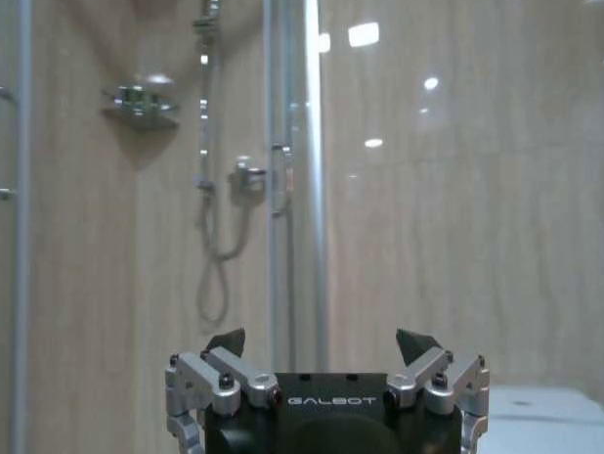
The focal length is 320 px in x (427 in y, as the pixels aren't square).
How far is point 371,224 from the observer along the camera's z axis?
4.113 feet

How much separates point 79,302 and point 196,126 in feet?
2.340

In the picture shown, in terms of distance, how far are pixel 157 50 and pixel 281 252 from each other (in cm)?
108.6

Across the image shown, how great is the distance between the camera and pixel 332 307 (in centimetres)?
126.5

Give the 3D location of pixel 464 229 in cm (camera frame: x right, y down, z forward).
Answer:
(60.9, 0.6, 117.7)

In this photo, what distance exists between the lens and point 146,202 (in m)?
1.486

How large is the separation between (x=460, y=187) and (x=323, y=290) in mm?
603

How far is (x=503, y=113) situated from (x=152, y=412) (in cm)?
171.6

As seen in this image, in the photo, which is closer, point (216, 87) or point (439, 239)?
point (439, 239)

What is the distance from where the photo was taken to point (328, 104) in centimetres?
132.9

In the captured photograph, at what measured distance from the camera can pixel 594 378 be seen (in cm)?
105.1

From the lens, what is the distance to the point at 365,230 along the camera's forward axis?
1258 millimetres

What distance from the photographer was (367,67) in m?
1.303

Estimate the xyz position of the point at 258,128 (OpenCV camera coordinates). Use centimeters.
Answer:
(-18.4, -31.3, 135.2)

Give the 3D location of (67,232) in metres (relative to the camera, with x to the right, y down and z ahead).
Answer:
(-0.850, 0.015, 1.151)

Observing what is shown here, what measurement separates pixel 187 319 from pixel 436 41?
4.439 ft

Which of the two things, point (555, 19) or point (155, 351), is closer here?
point (555, 19)

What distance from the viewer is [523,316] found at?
111.2 centimetres

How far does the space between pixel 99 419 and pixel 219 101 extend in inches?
43.46

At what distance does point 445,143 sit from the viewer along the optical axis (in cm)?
121.5
